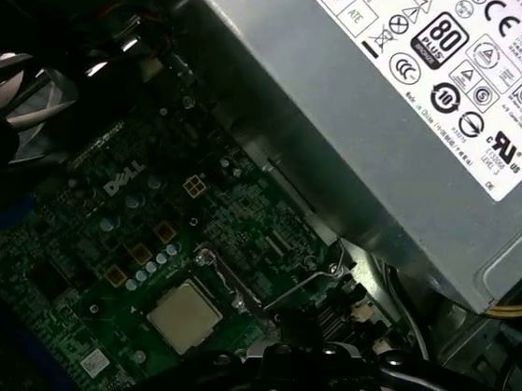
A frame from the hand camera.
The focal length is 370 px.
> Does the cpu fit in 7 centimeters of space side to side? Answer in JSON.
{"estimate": true}
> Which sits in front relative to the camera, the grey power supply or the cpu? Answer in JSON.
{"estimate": "grey power supply"}
